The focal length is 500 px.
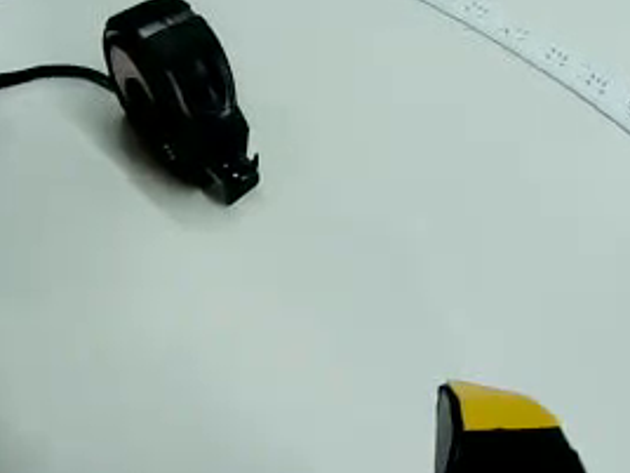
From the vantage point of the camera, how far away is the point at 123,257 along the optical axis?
0.240 meters

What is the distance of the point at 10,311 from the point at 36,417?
0.058 meters

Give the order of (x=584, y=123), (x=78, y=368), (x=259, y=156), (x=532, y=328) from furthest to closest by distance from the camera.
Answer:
(x=584, y=123) > (x=259, y=156) > (x=532, y=328) > (x=78, y=368)

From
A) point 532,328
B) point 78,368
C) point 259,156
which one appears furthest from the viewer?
point 259,156

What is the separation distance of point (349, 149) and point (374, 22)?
0.144 metres

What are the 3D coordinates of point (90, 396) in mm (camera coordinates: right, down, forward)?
(-96, 75, 201)

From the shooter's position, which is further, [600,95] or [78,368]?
[600,95]

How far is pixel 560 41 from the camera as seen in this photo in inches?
15.62

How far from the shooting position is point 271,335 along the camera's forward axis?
0.752ft

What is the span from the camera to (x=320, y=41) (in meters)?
0.352

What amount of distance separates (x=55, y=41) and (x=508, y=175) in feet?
1.135

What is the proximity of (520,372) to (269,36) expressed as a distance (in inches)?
11.18

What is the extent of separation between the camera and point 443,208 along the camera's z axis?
28.0 cm

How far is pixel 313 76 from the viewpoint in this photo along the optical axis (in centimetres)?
33.0

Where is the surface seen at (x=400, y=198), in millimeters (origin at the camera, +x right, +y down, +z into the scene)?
(49, -20, 280)

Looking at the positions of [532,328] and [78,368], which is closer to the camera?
[78,368]

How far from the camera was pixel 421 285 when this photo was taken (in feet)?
0.827

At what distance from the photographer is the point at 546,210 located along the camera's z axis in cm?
28.8

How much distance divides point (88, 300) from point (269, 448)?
112mm

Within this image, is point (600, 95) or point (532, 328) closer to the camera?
point (532, 328)

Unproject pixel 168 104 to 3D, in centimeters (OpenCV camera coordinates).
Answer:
(-7.1, -6.4, 22.9)

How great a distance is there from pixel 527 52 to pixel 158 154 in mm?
312

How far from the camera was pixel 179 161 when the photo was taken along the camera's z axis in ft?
0.826
